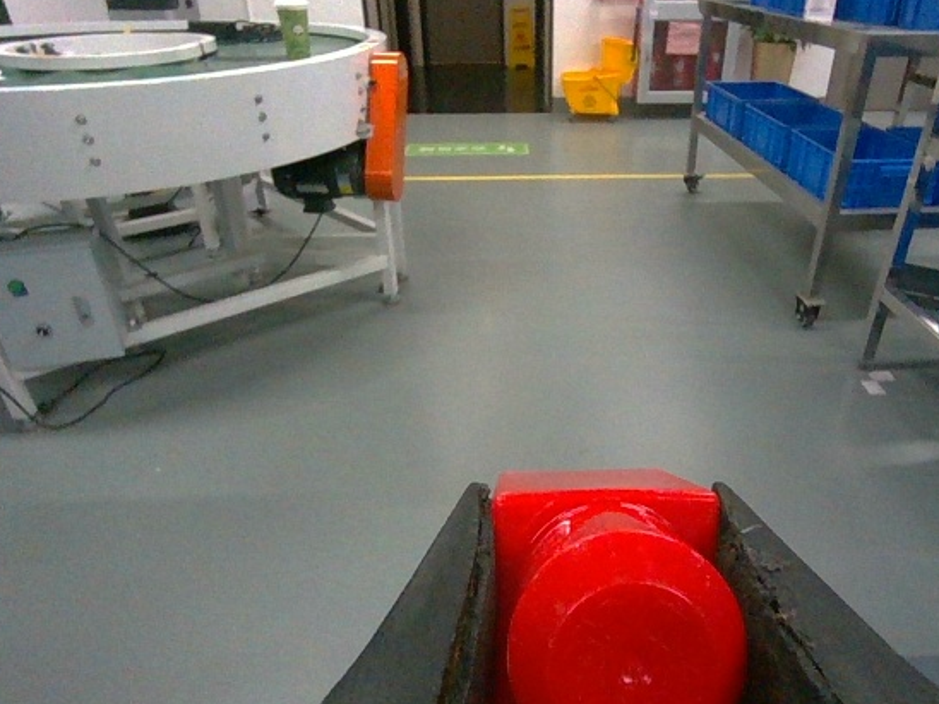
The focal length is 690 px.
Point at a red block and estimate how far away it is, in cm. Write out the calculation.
Location: (619, 620)
Edge pixels: (496, 616), (741, 614)
Size in pixels = √((741 - 496)² + (616 - 614)²) = 245 px
Real size ≈ 2.6 cm
Depth = focal length × real size / size in pixels = 690 × 2.6 / 245 = 7.3 cm
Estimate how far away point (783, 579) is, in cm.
7.8
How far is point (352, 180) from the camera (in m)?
2.09
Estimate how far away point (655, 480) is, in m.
0.10
